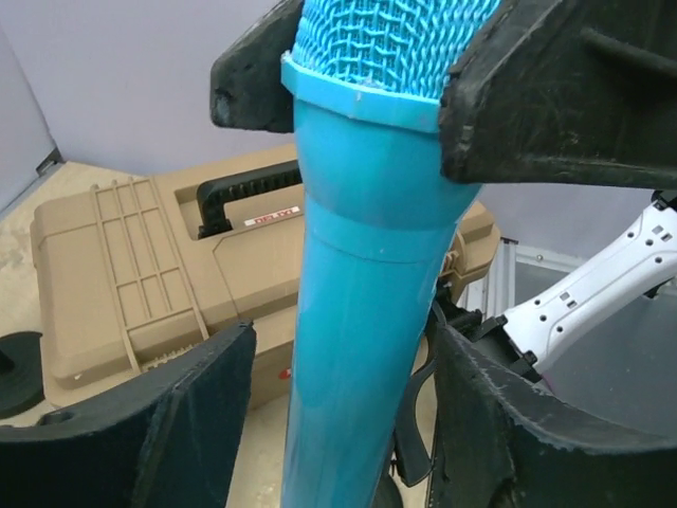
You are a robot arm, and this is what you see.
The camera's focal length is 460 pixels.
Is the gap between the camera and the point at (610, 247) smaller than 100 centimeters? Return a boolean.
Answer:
true
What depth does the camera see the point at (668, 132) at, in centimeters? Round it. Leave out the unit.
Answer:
9
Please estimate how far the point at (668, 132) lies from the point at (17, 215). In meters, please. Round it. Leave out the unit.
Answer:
0.87
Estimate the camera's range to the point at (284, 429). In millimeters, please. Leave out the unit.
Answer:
534
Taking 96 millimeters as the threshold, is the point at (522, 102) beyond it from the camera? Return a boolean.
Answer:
false
